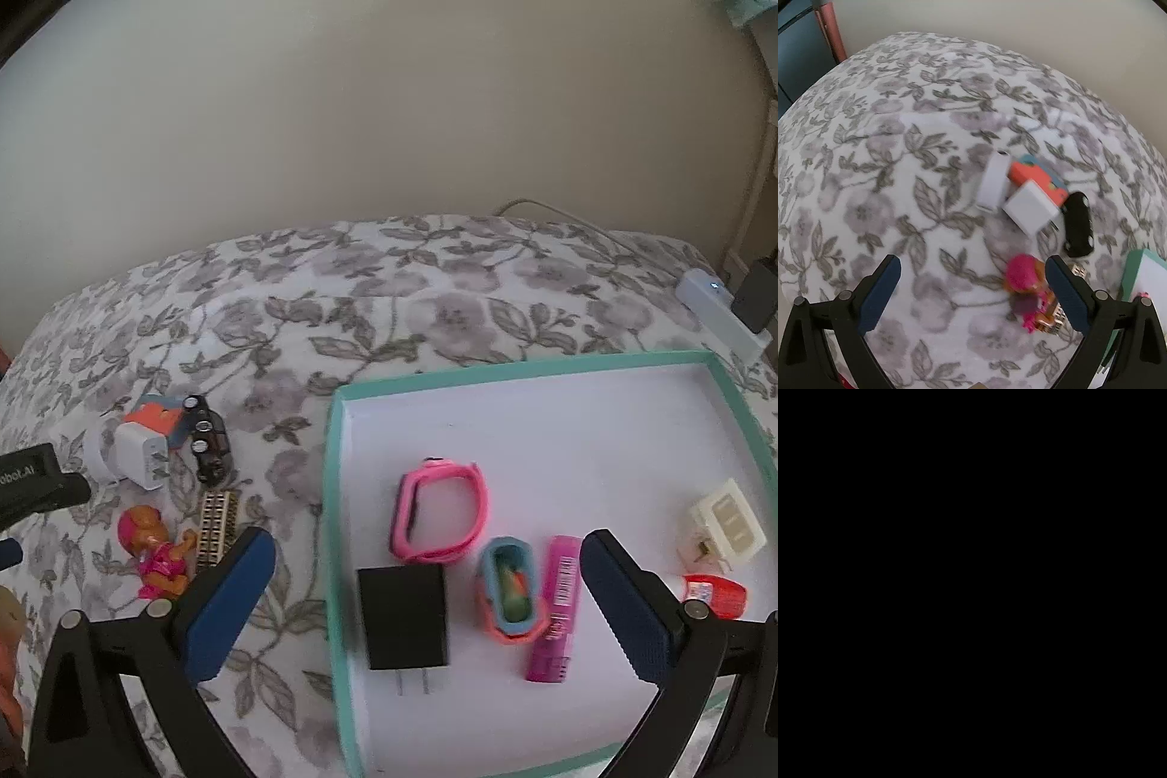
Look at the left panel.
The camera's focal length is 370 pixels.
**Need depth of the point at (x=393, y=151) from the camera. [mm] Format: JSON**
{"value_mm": 401}

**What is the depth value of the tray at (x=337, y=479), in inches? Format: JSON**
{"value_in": 8.0}

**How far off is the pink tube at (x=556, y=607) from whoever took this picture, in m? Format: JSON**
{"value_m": 0.145}

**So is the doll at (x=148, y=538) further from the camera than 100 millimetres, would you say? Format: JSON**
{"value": true}

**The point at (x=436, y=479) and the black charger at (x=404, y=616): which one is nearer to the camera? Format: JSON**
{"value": "black charger at (x=404, y=616)"}

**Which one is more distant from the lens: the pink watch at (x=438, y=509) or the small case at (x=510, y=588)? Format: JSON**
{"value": "pink watch"}

